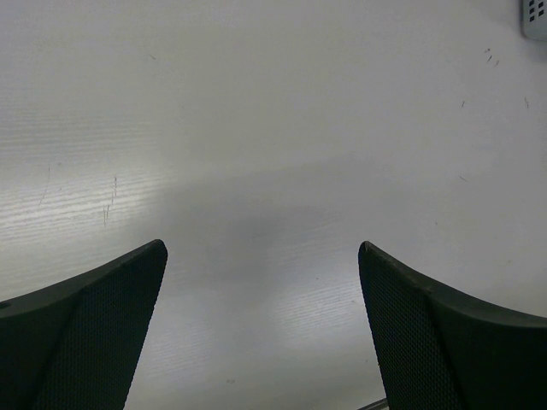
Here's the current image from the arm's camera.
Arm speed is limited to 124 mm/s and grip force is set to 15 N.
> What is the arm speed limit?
124 mm/s
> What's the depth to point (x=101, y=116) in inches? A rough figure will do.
around 12 inches
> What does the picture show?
Two dark gripper fingers over a mostly bare, pale grey surface with a few small scuff marks.
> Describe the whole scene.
A plain, pale grey surface fills most of the view, with small dark scuffs and a soft shine on the left. Two dark, textured gripper fingers come in from the lower left and lower right. Part of a light grey object with dark holes shows at the top right corner.
